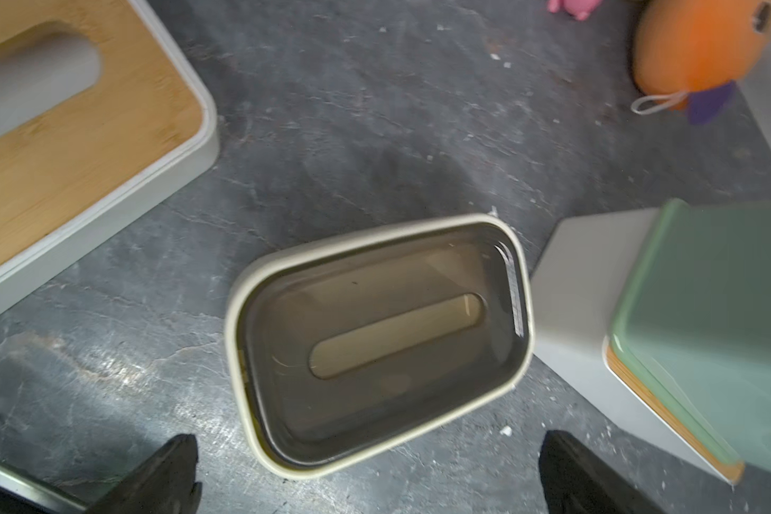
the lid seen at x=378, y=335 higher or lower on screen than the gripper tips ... higher
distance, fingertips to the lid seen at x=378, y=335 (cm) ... 12.0
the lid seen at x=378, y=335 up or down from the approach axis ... down
